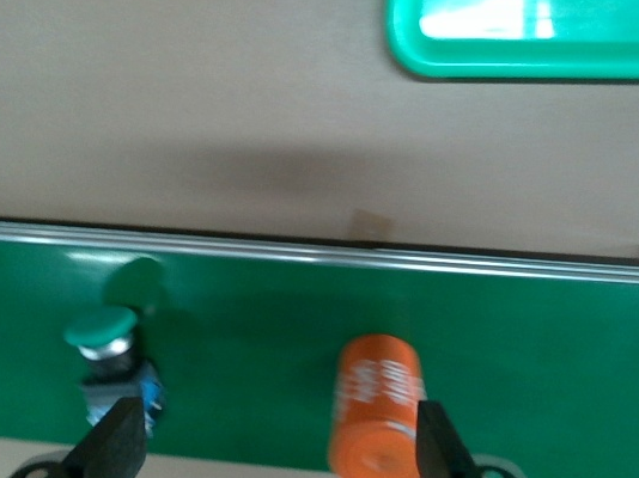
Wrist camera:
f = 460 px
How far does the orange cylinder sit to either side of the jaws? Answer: right: 3.9 cm
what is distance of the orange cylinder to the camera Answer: 20.8 cm
